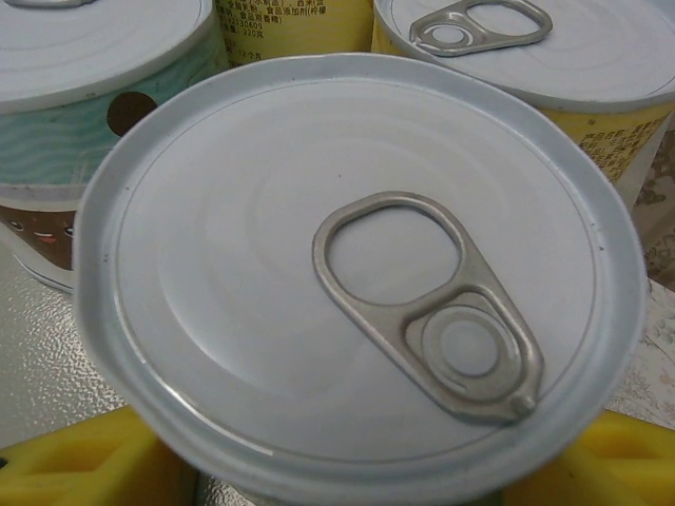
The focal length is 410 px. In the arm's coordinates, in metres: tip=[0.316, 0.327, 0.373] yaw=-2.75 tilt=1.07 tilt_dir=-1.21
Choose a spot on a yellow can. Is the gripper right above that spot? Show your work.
Yellow can: at (261, 28)
Going straight down, the gripper lands at: (345, 409)
Offset right in the picture ≈ -0.024 m
Offset up in the picture ≈ 0.092 m
Picture right, in the arm's axes = (cos(yaw), sin(yaw)) = (cos(-2.75), sin(-2.75)) = (-0.924, -0.382)
Picture up, in the arm's axes = (-sin(yaw), cos(yaw)) = (0.382, -0.924)
Move = offset right * picture right + offset up * picture up = -0.024 * (-0.924, -0.382) + 0.092 * (0.382, -0.924) = (0.057, -0.076) m
New position = tip + move = (0.316, 0.327) + (0.057, -0.076) = (0.373, 0.251) m
Length of the move = sqrt(0.057^2 + (-0.076)^2) = 0.095 m
Lined up (within 0.02 m)? 0.095 >= 0.02, so no
